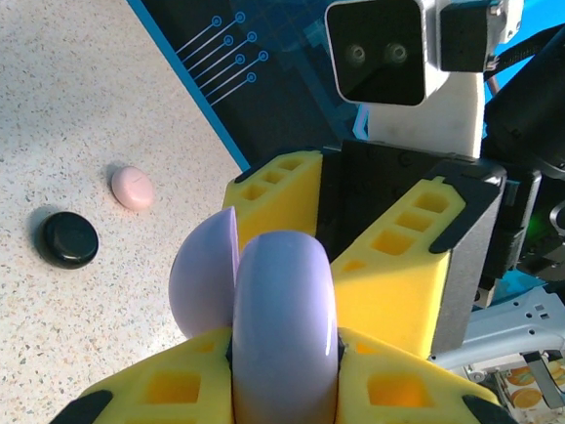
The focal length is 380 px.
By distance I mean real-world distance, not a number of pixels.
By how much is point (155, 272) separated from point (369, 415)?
0.37m

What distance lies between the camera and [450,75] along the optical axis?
0.497ft

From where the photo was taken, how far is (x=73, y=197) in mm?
349

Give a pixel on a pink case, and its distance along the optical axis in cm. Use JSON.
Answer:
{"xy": [132, 188], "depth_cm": 39.3}

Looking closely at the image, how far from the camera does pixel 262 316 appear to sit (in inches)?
2.65

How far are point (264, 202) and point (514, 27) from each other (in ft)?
0.40

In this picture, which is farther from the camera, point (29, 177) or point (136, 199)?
point (136, 199)

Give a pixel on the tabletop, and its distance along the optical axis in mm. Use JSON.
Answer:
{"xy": [46, 95], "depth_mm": 374}

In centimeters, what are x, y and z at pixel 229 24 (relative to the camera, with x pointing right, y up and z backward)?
(-9.2, 32.5, -65.6)

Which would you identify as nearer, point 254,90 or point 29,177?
point 29,177

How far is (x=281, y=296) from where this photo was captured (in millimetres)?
69

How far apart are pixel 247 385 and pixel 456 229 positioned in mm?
76

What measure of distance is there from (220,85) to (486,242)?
25.80 inches

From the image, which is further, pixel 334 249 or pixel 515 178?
pixel 334 249

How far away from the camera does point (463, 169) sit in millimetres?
136

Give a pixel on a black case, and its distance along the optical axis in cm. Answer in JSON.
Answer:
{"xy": [70, 239], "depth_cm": 30.4}

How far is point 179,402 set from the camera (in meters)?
0.07

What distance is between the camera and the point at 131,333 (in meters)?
0.34

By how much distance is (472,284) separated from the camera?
12.5 cm

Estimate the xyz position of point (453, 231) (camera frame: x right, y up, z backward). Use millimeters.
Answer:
(49, -5, -109)
